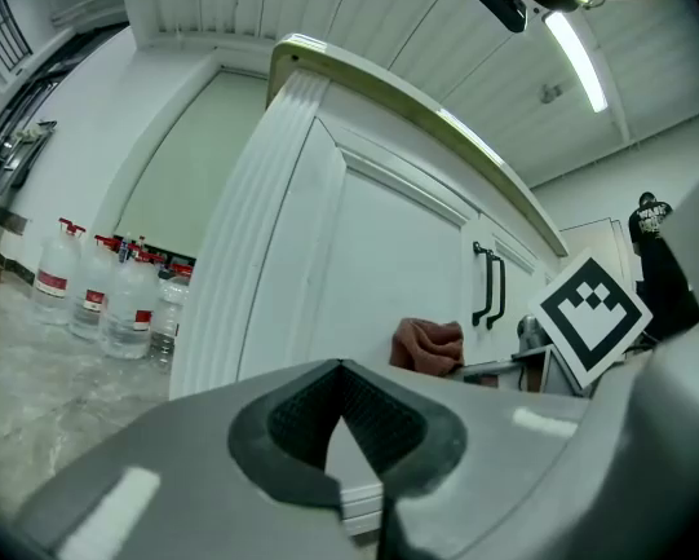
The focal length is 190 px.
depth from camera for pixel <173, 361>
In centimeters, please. ~11.1 centimeters
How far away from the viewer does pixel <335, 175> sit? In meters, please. ~0.179 meters
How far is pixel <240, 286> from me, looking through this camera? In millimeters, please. ~136 millimeters
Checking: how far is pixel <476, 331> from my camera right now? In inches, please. ~9.9 inches
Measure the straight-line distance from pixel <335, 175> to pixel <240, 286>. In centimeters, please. ~13.8 centimeters
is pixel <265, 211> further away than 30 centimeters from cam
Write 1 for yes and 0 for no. 0
